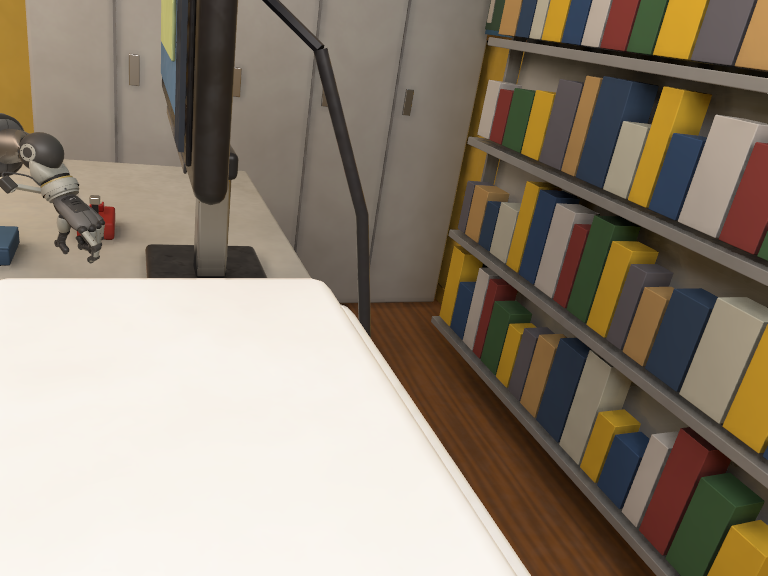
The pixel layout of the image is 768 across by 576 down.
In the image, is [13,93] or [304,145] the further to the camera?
[13,93]

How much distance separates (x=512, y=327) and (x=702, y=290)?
29.93 inches

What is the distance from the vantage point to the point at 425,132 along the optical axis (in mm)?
3012

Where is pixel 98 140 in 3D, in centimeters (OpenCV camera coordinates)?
(-117.0, -60.4, 252.5)

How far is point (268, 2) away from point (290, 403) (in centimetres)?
79.1

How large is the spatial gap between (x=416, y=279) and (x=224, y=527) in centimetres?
301.1

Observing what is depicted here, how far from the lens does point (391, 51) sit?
2789 millimetres

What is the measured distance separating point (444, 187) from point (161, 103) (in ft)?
4.608

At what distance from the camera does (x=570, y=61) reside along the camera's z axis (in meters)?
2.183

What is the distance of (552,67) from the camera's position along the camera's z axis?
2276 millimetres

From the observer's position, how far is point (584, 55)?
186.5 centimetres

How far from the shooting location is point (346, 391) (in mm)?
513

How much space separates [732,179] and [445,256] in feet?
6.725

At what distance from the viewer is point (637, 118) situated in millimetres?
1772

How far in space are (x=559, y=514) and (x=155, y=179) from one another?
1.819 meters

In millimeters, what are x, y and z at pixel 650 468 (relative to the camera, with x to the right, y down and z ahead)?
(719, 487, 1662)

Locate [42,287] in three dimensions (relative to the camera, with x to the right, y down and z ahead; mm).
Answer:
(-332, 0, 598)

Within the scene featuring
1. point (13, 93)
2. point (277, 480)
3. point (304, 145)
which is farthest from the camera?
point (13, 93)

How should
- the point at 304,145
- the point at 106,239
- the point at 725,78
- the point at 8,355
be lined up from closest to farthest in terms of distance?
the point at 8,355, the point at 725,78, the point at 106,239, the point at 304,145

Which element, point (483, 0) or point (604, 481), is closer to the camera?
point (604, 481)

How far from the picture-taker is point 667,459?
1625 mm

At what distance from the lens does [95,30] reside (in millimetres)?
2362
